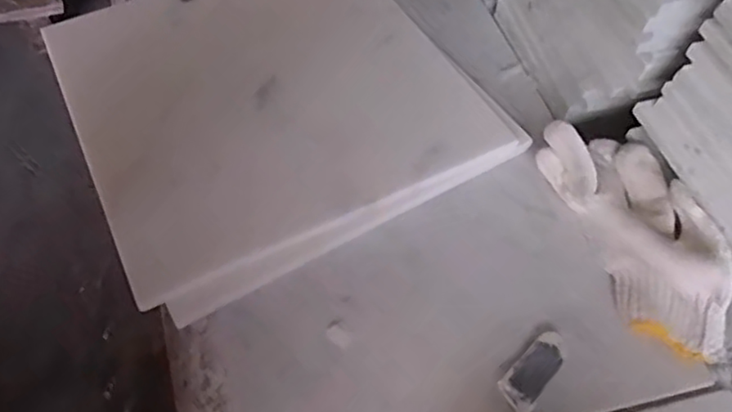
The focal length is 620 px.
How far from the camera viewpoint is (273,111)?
489mm

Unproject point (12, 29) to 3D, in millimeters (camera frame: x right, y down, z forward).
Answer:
(-1018, -507, 1666)

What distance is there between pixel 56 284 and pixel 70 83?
3.936ft

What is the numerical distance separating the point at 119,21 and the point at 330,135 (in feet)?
0.790

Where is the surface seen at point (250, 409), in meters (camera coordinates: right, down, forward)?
(-0.076, 0.131, 0.403)

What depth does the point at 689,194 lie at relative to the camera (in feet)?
1.365

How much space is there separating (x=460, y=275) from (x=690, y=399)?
0.522 feet

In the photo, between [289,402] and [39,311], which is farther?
[39,311]

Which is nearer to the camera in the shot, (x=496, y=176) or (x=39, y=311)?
(x=496, y=176)

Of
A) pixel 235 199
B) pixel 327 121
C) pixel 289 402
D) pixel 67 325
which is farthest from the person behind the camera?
pixel 67 325

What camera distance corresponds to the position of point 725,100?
15.59 inches

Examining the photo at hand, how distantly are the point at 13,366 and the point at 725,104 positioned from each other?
1.250 m

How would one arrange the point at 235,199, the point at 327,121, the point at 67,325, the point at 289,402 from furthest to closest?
the point at 67,325 → the point at 327,121 → the point at 235,199 → the point at 289,402

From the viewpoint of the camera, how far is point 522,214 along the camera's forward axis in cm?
48.3

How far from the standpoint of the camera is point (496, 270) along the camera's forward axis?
0.456m

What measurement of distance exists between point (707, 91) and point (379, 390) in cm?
27.8

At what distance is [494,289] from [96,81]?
353mm

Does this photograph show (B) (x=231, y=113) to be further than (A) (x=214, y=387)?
Yes

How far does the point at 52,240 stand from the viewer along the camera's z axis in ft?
4.976

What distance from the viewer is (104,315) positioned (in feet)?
4.199

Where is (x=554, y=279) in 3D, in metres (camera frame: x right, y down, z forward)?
(0.131, 0.051, 0.457)

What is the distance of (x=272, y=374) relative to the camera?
41.2cm

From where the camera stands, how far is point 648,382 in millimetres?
427
